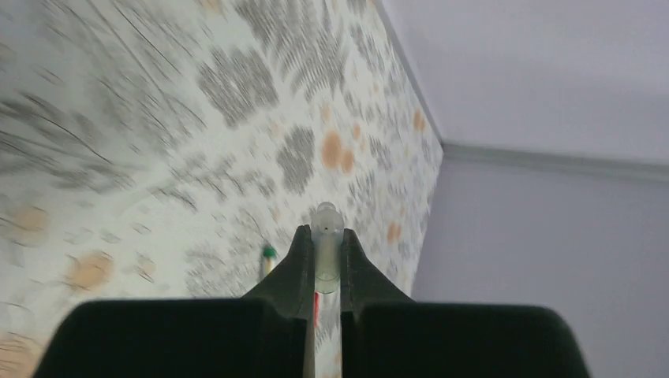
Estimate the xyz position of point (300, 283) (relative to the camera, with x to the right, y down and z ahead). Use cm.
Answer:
(-0.9, 2.3, 8.7)

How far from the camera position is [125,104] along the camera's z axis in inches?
6.67

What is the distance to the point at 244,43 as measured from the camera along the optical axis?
23.1 centimetres

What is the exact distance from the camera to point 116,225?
0.575 feet

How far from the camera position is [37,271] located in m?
0.149

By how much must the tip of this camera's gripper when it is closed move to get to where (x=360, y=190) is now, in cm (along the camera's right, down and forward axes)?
(3.3, -2.2, 28.9)

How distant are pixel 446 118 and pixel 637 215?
1.407 ft

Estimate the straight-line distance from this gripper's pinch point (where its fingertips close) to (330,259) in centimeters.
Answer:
2.9

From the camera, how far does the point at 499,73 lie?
1.620 feet

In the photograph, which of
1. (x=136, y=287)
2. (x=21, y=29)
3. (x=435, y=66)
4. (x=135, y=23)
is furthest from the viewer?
(x=435, y=66)

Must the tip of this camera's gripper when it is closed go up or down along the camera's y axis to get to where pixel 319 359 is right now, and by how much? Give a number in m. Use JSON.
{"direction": "down", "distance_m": 0.187}

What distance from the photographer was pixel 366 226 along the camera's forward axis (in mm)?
478

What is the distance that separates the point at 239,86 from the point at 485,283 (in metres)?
0.721

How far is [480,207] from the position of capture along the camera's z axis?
0.807 meters

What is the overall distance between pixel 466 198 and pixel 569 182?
0.219 m

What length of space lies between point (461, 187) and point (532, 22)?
1.639 ft

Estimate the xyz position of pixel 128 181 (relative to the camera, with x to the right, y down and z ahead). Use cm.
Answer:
(-11.0, -0.6, 17.7)

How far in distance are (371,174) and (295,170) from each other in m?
0.175

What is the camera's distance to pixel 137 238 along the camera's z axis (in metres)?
0.187

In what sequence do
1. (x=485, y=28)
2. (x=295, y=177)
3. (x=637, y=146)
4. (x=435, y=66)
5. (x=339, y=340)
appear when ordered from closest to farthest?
(x=295, y=177) → (x=485, y=28) → (x=339, y=340) → (x=435, y=66) → (x=637, y=146)

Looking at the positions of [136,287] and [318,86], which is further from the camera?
[318,86]

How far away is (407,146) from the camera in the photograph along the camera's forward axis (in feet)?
1.906

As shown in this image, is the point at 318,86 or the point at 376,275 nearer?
the point at 376,275

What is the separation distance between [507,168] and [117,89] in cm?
82.1

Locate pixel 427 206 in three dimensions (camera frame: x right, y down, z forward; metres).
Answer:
(0.213, 0.033, 0.790)

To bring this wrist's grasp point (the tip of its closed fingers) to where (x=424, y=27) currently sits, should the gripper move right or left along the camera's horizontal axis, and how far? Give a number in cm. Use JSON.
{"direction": "right", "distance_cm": 11.6}

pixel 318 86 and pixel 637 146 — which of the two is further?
pixel 637 146
